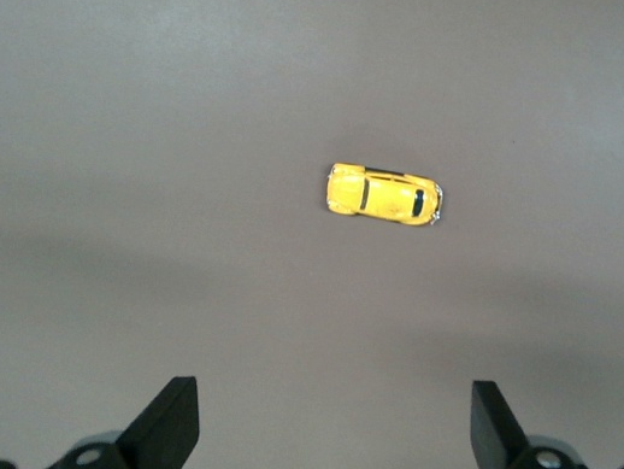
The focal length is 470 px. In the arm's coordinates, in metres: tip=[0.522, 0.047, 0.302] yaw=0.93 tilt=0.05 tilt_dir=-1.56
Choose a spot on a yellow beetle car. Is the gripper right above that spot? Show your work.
Yellow beetle car: pixel (386, 194)
Where the gripper would land: (366, 235)
Error right in the picture ≈ 0.019 m
Error up in the picture ≈ 0.044 m
Picture right, in the arm's axes = (cos(yaw), sin(yaw)) = (cos(0.93), sin(0.93)) = (0.598, 0.802)
Picture up, in the arm's axes = (-sin(yaw), cos(yaw)) = (-0.802, 0.598)
Move = error right × picture right + error up × picture up = 0.019 × (0.598, 0.802) + 0.044 × (-0.802, 0.598) = (-0.024, 0.042) m
Target = tip + move = (0.522, 0.047) + (-0.024, 0.042) = (0.498, 0.089) m
Length of the move = √((-0.024)² + 0.042²) = 0.048 m
Lined up (within 0.02 m)? 0.048 ≥ 0.02, so no
